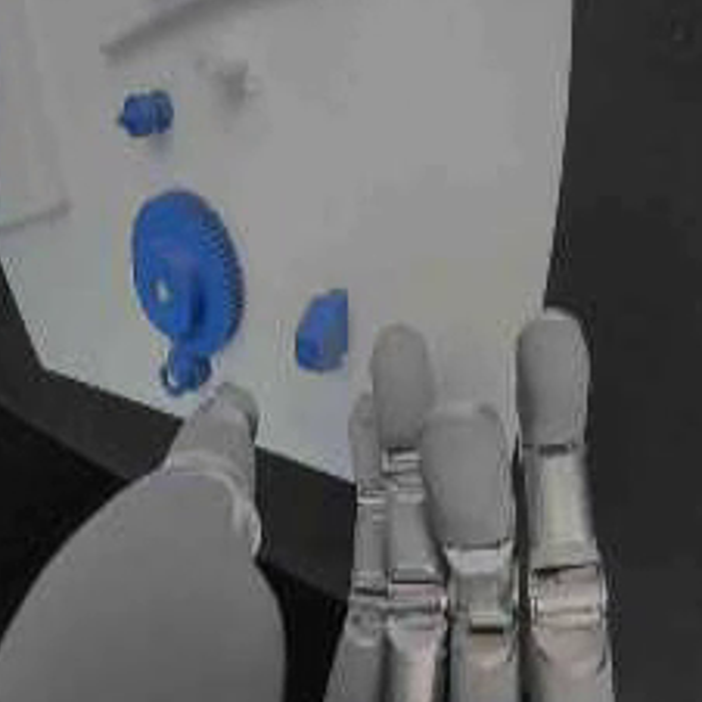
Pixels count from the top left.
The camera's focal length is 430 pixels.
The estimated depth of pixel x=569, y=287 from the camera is 13 cm.
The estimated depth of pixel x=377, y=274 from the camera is 16 cm.
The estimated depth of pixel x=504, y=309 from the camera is 14 cm.
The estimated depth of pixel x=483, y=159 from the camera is 13 cm.
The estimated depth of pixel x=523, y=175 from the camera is 12 cm.
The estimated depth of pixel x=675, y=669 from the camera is 15 cm.
